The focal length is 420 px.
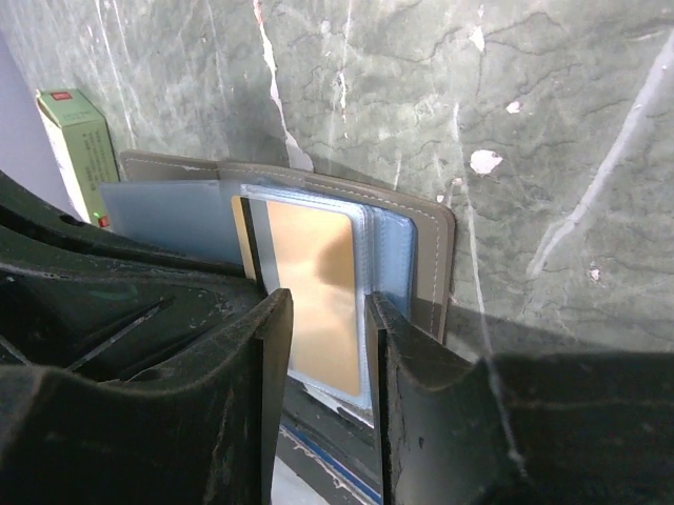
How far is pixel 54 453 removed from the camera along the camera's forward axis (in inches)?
1.43

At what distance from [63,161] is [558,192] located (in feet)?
1.239

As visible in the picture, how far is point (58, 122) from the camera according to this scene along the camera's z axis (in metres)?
0.305

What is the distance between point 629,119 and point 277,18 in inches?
4.40

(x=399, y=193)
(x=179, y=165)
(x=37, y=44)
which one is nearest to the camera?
(x=399, y=193)

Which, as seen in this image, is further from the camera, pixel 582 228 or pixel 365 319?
pixel 365 319

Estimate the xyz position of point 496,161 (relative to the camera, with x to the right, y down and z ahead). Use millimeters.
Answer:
(38, -22, 104)

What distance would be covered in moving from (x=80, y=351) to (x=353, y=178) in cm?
12.3

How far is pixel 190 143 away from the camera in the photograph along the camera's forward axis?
8.99 inches

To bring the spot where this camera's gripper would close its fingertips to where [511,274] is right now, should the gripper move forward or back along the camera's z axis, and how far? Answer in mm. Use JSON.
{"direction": "back", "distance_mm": 35}

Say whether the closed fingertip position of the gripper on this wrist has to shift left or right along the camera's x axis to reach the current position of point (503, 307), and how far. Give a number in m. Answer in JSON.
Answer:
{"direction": "right", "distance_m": 0.049}

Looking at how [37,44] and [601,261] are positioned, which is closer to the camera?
[601,261]

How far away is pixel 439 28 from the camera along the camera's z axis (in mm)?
101

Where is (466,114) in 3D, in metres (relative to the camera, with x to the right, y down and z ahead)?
(0.031, -0.034, 0.105)

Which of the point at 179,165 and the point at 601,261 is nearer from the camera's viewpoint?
the point at 601,261

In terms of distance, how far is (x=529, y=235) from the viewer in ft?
0.347

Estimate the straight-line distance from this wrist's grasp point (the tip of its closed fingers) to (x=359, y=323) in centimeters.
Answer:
1.8

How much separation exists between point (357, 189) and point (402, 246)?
0.025 metres

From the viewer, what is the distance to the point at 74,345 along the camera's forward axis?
0.156m

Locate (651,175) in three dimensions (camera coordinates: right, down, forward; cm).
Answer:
(6.1, -1.5, 8.1)

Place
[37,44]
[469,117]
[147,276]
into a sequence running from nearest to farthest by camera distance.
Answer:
[469,117] → [147,276] → [37,44]

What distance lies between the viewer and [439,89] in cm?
10.7

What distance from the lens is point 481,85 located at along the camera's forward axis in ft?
0.324

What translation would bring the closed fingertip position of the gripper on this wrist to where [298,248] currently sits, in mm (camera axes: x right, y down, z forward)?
(-15, -17, 8)

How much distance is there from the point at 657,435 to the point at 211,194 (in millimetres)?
163

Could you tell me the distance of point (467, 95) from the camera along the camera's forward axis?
0.336 ft

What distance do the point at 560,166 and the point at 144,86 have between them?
23.8cm
